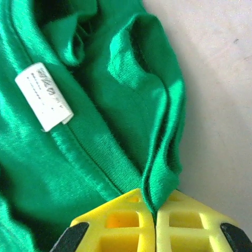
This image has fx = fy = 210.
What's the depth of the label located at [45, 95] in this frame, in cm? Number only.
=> 9.6
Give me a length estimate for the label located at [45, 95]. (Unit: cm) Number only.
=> 3.1
